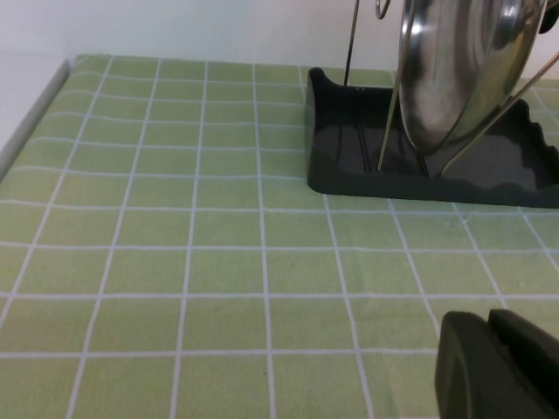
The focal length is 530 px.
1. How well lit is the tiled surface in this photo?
It is lit softly and fairly evenly, with the tiles and their lines clearly visible.
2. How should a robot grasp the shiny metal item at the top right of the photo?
Grip it firmly by a thin edge, since its smooth, curved surface could slip.
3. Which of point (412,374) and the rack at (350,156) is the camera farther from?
the rack at (350,156)
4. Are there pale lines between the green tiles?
Yes, pale grout lines.
